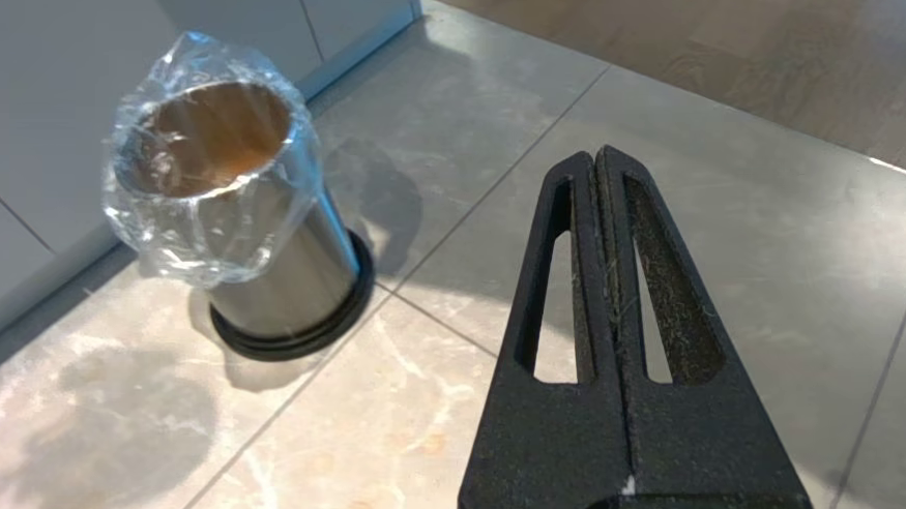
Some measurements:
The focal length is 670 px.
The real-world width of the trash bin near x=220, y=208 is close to 20.8 centimeters.
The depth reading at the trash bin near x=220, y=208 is 66.3 centimeters.
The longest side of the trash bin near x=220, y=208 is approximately 37.7 centimeters.
